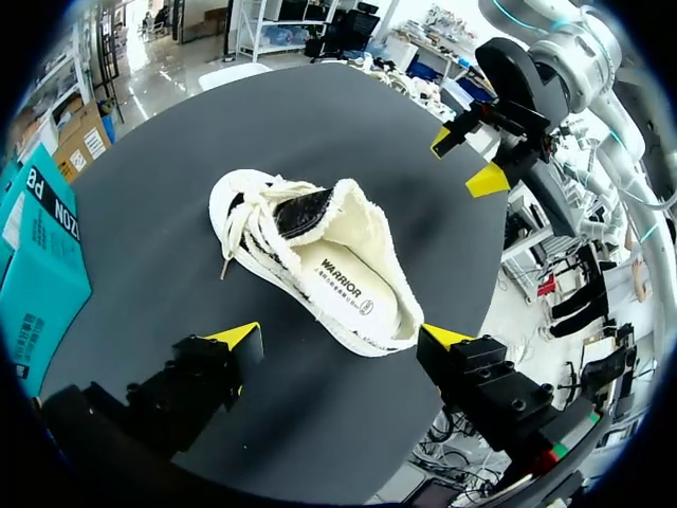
**Question:** Report the point-to-point distance between the point at [510, 228] and the point at [432, 249]. Measure in centimetres. Digits only.
**Answer:** 171.9

**Question:** Compare the depth of the point at [514, 249] and the point at [285, 326]; which is closer to the camera?
**Answer:** point at [285, 326]

**Question:** By what amount is the point at [397, 120] deeper than the point at [407, 406] in centimetres? Digits only.
**Answer:** 24.7

**Question:** What is the true 3D distance from the point at [397, 120] to the point at [386, 245] in centimetres? Digits only.
**Answer:** 40.8

